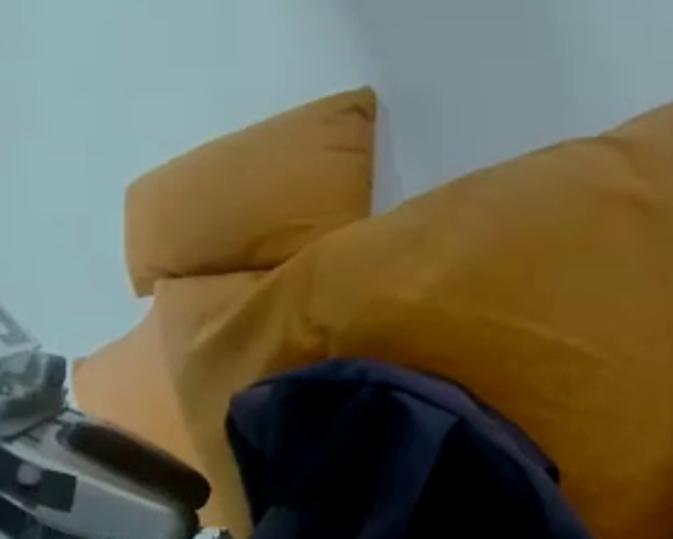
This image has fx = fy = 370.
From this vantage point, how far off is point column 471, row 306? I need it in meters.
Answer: ~0.171 meters
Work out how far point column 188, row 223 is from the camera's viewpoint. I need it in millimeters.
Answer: ~383 millimeters
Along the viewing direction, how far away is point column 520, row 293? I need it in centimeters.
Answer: ~16.1 centimeters
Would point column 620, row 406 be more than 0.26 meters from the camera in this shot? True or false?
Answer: False
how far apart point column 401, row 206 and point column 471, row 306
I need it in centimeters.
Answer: ~9.6 centimeters
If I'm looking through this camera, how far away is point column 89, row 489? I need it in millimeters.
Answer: ~136 millimeters
